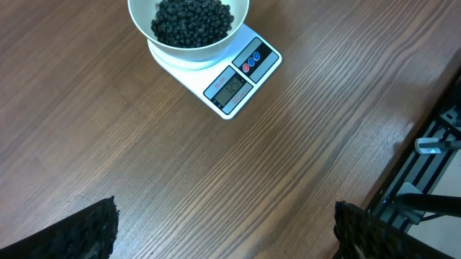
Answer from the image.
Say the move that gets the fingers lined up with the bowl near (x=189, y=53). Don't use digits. Fifty-seven millimetres left, twenty-six millimetres up
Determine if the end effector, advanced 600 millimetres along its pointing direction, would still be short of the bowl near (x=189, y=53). No
